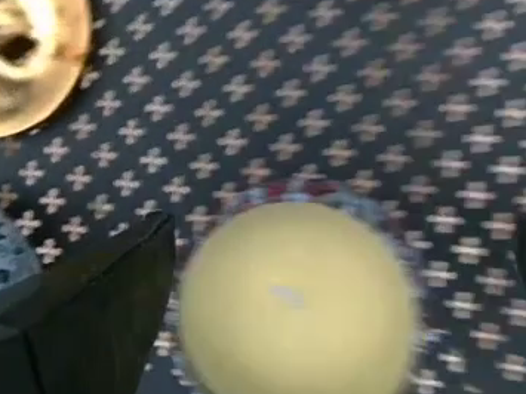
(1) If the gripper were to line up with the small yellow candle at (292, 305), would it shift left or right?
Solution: left
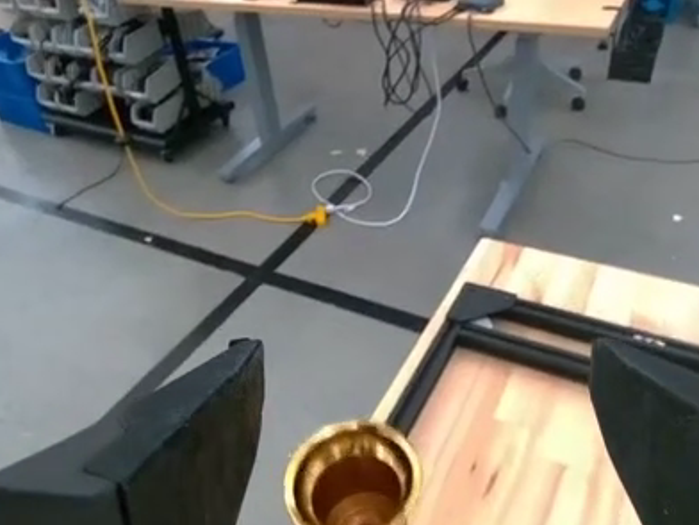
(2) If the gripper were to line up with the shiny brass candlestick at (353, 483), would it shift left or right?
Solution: left
